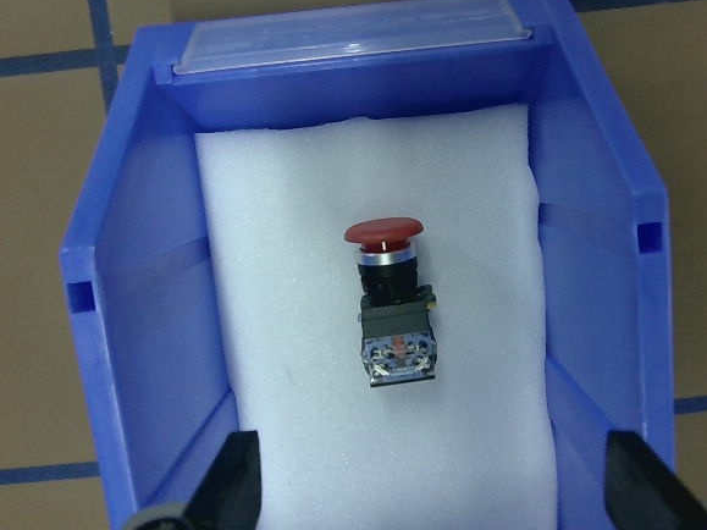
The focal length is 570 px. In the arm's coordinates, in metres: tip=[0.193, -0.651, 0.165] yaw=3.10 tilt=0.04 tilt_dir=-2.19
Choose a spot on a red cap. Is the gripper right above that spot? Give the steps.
Red cap: pixel (381, 236)
Where the gripper would land: (417, 339)
Offset right in the picture ~ -0.016 m
Offset up in the picture ~ 0.050 m
Picture right, in the arm's axes = (cos(yaw), sin(yaw)) = (cos(3.10), sin(3.10)) = (-0.999, 0.042)
Picture up, in the arm's axes = (-sin(yaw), cos(yaw)) = (-0.042, -0.999)
Move = offset right * picture right + offset up * picture up = -0.016 * (-0.999, 0.042) + 0.050 * (-0.042, -0.999) = (0.014, -0.051) m
Target = tip + move = (0.193, -0.651) + (0.014, -0.051) = (0.207, -0.702) m
Distance to move = sqrt(0.014**2 + (-0.051)**2) = 0.053 m
Lined up (within 0.02 m)? 0.053 >= 0.02, so no
